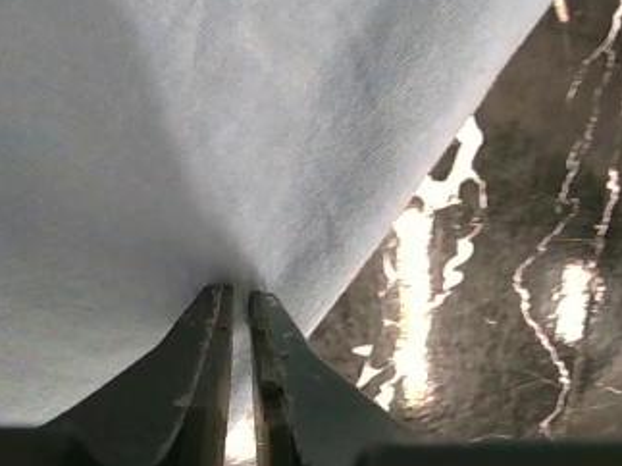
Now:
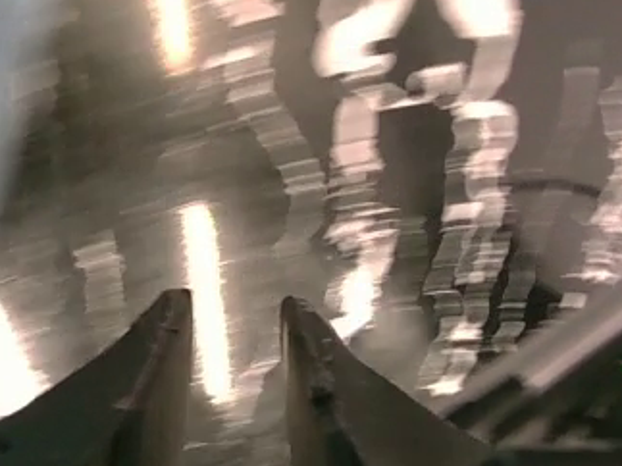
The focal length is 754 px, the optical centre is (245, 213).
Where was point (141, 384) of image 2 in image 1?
on the gripper
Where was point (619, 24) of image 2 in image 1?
out of view
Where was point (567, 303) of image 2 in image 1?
out of view
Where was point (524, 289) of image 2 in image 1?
out of view
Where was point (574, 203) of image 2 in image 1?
out of view
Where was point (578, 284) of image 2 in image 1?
out of view
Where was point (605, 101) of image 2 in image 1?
out of view
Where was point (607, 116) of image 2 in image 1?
out of view
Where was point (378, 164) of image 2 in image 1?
out of view
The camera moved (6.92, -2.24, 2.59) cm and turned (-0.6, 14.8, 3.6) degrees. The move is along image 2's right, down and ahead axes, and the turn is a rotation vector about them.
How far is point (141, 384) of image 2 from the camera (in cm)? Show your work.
Same point in image 1: it moves with the camera, so can't triangulate
Estimated depth ≈ 9.5 cm
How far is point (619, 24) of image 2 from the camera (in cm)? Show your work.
Same point in image 1: out of view, so can't triangulate
Estimated depth ≈ 24.7 cm
